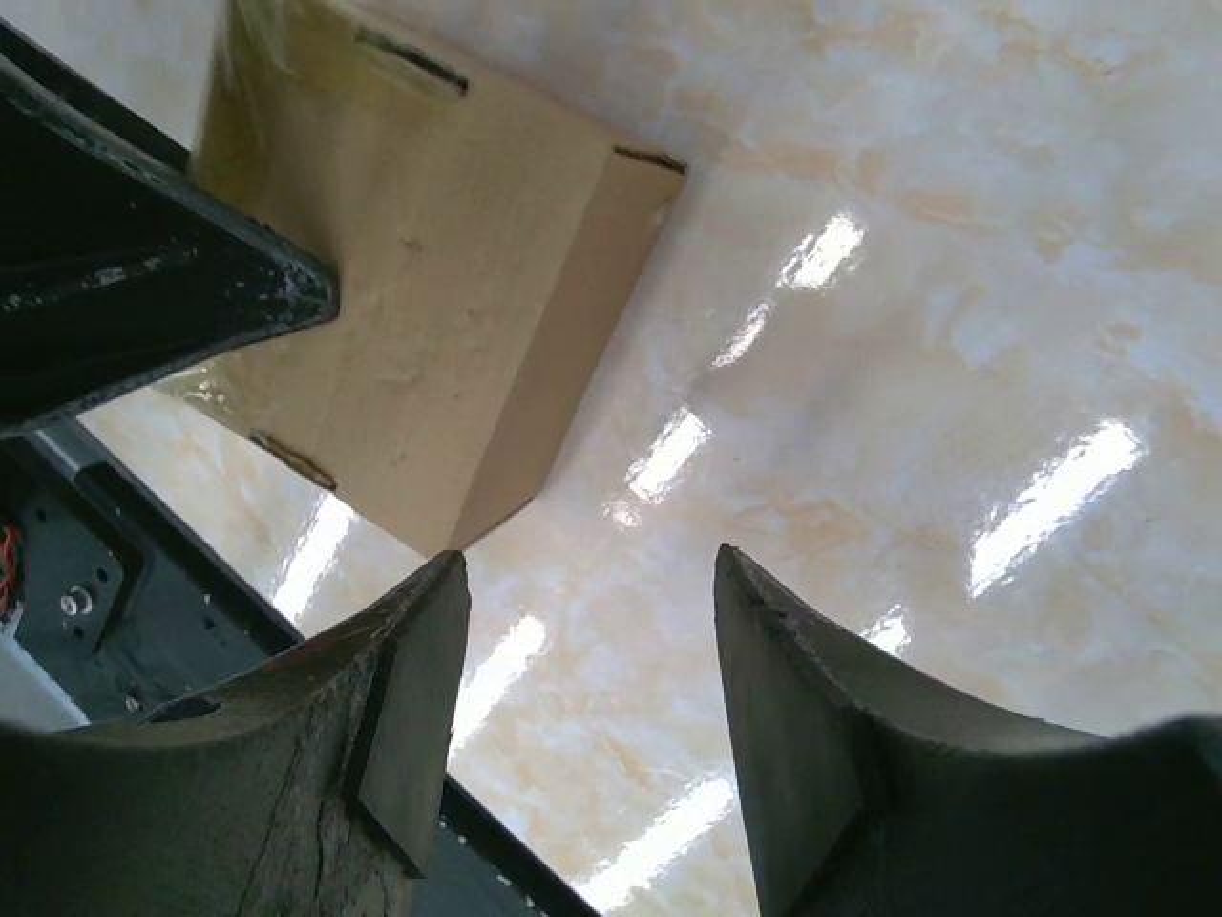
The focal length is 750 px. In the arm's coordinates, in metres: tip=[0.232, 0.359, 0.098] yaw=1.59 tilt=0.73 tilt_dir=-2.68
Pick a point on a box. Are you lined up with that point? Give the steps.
Box: at (485, 220)
Going straight down, the gripper lands at: (694, 472)
Offset right in the picture ≈ -0.034 m
Offset up in the picture ≈ 0.069 m
Picture right, in the arm's axes = (cos(yaw), sin(yaw)) = (cos(1.59), sin(1.59)) = (-0.019, 1.000)
Picture up, in the arm's axes = (-sin(yaw), cos(yaw)) = (-1.000, -0.019)
Move = offset right × picture right + offset up × picture up = -0.034 × (-0.019, 1.000) + 0.069 × (-1.000, -0.019) = (-0.068, -0.035) m
Target = tip + move = (0.232, 0.359) + (-0.068, -0.035) = (0.164, 0.324) m
Length of the move = √((-0.068)² + (-0.035)²) = 0.076 m
Lined up (within 0.02 m)? 0.076 ≥ 0.02, so no
